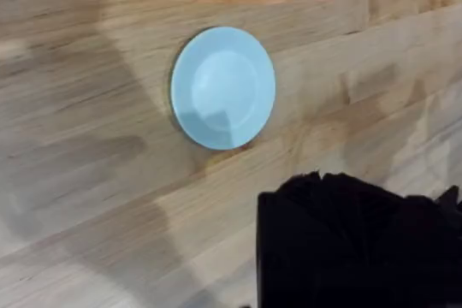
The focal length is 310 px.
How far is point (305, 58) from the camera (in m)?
0.356
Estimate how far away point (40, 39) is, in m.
0.214
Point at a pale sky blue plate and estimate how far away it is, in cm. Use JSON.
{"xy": [222, 82], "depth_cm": 29.8}
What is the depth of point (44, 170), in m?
0.234
